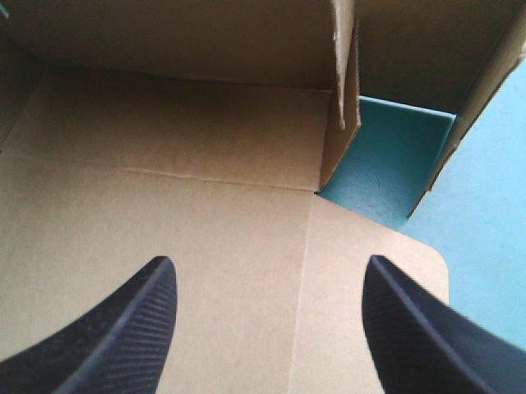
Prompt: Along the approach direction, how far must the gripper still advance to reach the box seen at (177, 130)? [mm] Format: JSON
Response: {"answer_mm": 238}

Prompt: How far across, left or right, is the box from the jaws? [mm] Format: JSON Use signs: + is left.
Response: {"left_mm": 75}

